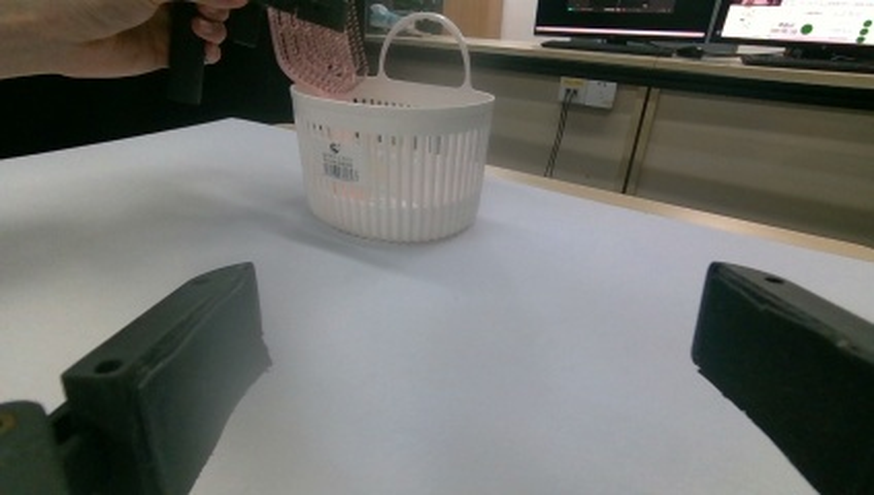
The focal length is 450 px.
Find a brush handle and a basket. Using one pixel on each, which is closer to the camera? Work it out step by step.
Brush handle: at (186, 46), depth ≈ 33.7 cm
Basket: at (392, 137), depth ≈ 29.2 cm
Comparison: 29.2 < 33.7
Closer: basket
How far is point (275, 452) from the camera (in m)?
0.18
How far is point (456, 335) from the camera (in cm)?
24.5
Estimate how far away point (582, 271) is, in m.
0.31
